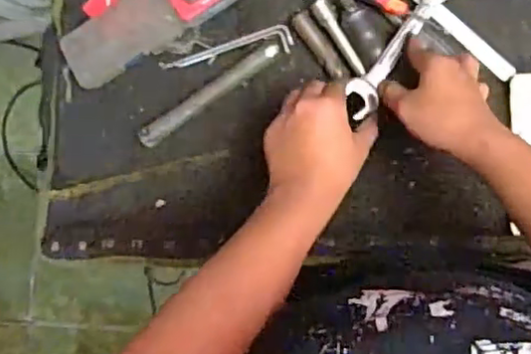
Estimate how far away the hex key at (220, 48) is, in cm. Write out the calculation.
Edges: (160, 62), (293, 43)
Real size: about 15.1 cm
Size in the image = sqrt((293 - 160)^2 + (62 - 43)^2) = 134 px
Focal length: about 640 px
Distance = focal length * real size / size in the image = 640 * 15.1 / 134 = 72.1 cm
